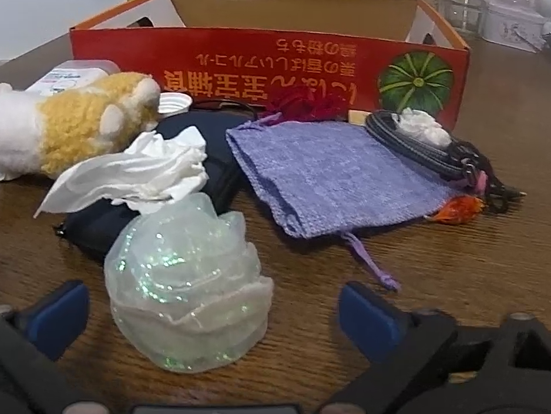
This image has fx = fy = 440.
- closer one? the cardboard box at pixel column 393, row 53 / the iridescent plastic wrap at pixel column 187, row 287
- It's the iridescent plastic wrap.
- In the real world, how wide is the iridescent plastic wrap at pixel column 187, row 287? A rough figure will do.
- 56 millimeters, roughly.
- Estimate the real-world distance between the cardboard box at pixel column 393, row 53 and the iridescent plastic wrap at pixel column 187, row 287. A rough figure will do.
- Around 250 millimeters, point to point.
